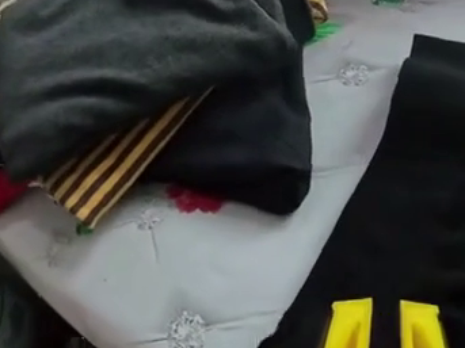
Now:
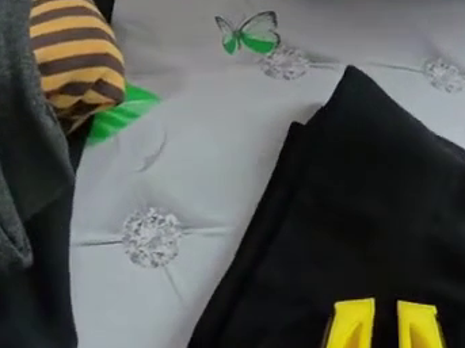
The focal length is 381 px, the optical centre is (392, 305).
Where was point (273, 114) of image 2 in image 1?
[410, 25]
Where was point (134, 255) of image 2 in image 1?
[345, 81]
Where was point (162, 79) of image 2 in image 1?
[341, 18]
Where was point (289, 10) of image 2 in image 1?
out of view
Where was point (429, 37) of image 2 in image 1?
out of view
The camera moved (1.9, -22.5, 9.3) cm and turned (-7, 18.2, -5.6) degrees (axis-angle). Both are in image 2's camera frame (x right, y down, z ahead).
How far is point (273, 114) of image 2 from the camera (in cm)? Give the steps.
In image 1: (410, 25)
Lens distortion: too large to triangulate
Estimated depth ~ 20.6 cm
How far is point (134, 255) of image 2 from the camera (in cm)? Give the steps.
In image 1: (345, 81)
Lens distortion: too large to triangulate
Estimated depth ~ 17.1 cm
